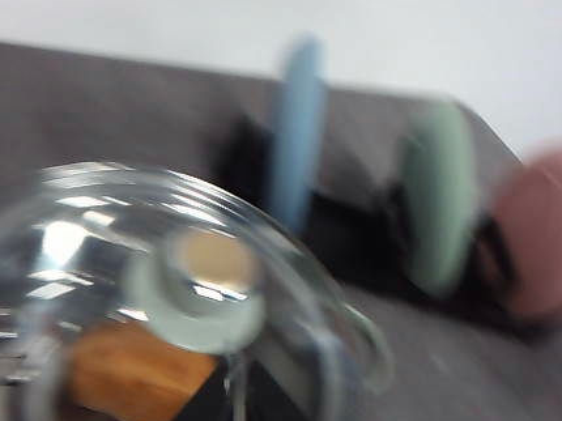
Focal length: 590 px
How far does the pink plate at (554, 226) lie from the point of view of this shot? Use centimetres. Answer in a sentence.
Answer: Seen from the camera, the pink plate at (554, 226) lies at a depth of 59.3 centimetres.
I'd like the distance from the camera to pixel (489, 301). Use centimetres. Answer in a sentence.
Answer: In camera coordinates, pixel (489, 301) has a depth of 66.4 centimetres.
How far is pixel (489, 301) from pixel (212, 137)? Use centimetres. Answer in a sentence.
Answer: The distance from pixel (489, 301) to pixel (212, 137) is 36.5 centimetres.
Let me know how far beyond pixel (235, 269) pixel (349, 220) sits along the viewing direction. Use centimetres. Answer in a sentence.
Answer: Pixel (349, 220) sits deeper in the scene than pixel (235, 269), by 40.8 centimetres.
